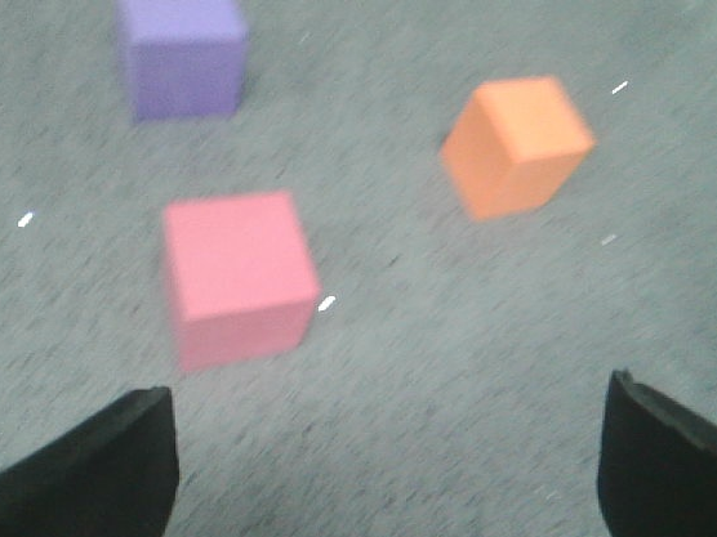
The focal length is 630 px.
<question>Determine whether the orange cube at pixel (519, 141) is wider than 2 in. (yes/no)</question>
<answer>yes</answer>
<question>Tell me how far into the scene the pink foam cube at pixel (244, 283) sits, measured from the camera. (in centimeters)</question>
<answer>28 cm</answer>
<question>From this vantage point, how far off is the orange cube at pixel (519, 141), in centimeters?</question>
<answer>38 cm</answer>
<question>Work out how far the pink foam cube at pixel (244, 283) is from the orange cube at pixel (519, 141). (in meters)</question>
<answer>0.19 m</answer>
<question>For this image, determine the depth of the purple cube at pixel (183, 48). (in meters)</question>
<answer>0.35 m</answer>
